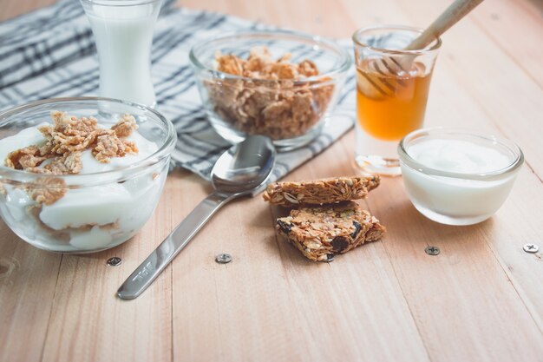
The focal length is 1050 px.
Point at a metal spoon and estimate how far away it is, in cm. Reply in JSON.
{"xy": [228, 187], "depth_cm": 59.0}
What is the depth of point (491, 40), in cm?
81.7
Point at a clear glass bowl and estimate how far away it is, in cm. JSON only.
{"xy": [270, 96], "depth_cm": 62.4}
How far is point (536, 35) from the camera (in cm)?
82.2
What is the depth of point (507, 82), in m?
0.735
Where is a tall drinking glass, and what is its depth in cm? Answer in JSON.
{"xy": [389, 93], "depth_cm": 60.4}
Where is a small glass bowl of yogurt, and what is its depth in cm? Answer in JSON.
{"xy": [458, 174], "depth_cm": 54.6}
